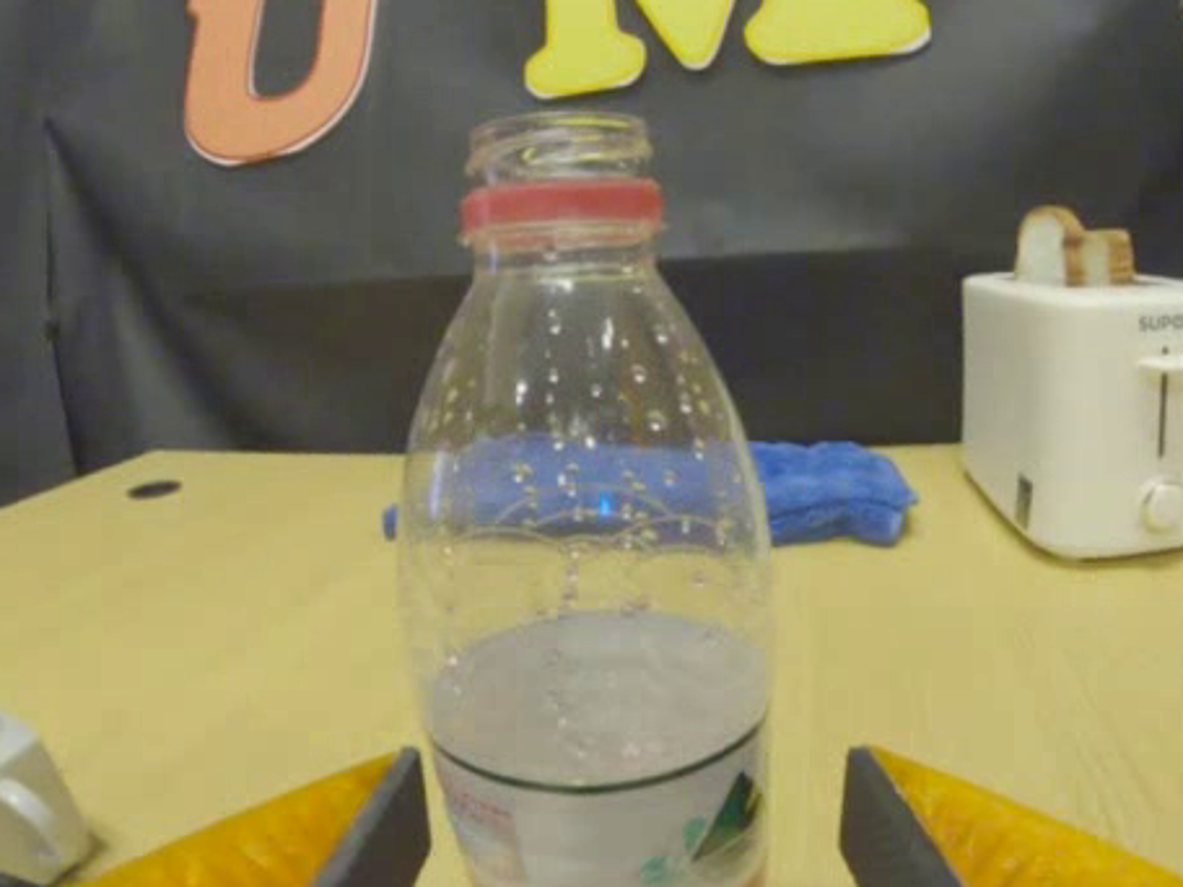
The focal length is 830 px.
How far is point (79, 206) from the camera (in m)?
0.89
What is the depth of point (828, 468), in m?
0.54
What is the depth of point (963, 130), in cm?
54.1
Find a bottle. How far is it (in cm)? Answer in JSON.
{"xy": [577, 491], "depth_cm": 11.2}
